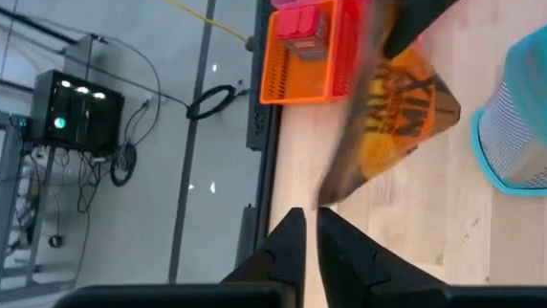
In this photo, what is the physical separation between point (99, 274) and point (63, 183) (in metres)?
0.929

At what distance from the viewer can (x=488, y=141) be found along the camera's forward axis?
1.051ft

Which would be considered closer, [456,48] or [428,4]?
[428,4]

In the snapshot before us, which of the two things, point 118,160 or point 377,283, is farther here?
point 118,160

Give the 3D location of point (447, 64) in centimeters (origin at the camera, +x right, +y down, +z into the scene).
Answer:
(22.6, -11.6, 39.9)

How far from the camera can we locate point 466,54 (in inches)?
15.30

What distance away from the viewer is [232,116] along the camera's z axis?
5.590 ft

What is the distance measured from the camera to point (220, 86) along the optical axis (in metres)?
1.556

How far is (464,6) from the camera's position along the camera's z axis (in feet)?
1.313

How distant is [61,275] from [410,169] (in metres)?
2.843

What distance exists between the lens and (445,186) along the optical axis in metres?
0.375

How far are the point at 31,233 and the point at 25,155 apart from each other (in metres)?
0.641

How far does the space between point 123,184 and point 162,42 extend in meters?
1.018

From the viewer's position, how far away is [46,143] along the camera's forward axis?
195.6 cm

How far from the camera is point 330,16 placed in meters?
0.447

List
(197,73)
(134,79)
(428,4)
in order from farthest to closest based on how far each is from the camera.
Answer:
(134,79) > (197,73) > (428,4)

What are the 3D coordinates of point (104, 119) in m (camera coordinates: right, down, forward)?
(-1.205, -0.248, 2.228)
